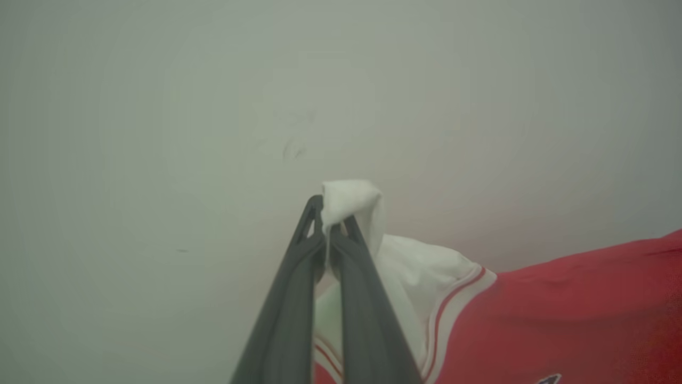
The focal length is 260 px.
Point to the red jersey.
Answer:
(560, 310)

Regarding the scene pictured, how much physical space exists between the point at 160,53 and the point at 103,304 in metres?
0.280

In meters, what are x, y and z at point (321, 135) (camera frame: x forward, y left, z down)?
(0.251, 0.017, -0.045)

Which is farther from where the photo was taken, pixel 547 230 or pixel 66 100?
pixel 547 230

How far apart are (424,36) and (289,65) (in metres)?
0.127

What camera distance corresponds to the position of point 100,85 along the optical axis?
224 mm

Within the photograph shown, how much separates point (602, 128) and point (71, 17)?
541mm

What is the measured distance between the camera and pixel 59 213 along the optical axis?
24.7 centimetres

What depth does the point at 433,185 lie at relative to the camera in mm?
278

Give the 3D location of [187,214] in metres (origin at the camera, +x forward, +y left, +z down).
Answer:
(0.261, 0.152, 0.032)

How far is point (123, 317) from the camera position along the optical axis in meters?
0.291

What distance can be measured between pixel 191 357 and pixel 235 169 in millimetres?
257

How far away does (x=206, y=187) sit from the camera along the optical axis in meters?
0.254

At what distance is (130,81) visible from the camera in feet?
0.747

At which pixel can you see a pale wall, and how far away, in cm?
(159,106), 23.1 cm

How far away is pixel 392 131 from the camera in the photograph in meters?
0.257

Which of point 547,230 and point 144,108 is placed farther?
point 547,230

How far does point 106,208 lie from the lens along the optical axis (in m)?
0.251
